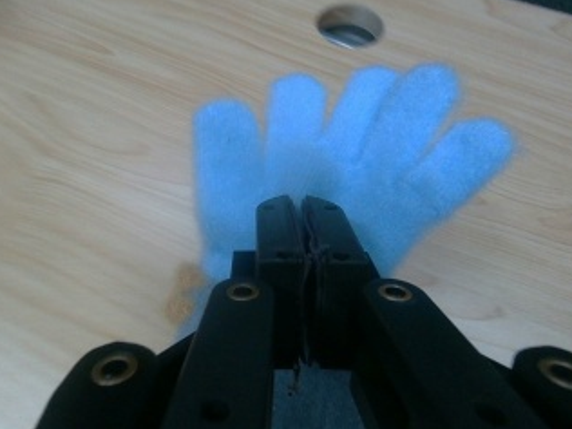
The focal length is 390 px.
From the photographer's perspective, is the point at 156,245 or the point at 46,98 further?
the point at 46,98

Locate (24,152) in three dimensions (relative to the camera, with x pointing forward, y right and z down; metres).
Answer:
(0.227, -0.160, -0.038)

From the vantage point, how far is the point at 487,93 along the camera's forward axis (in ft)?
0.879

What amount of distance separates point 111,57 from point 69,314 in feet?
0.598

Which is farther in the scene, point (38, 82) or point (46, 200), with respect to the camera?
point (38, 82)

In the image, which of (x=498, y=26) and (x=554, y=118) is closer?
(x=554, y=118)

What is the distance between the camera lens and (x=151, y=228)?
0.686 ft

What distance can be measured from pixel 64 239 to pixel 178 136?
8.9cm

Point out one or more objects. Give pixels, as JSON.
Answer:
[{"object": "blue glove", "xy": [362, 151]}]

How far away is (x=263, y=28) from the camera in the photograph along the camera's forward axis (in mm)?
290

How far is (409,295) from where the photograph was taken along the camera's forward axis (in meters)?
0.074

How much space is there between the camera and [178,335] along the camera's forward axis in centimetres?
18.4

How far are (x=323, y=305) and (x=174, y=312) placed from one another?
128 millimetres

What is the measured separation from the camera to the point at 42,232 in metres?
0.204

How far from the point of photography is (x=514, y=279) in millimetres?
207

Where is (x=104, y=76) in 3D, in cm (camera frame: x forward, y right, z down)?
(26.0, -12.5, -9.5)

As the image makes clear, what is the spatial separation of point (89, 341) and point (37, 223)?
75 mm

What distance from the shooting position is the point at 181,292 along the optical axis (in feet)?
0.636
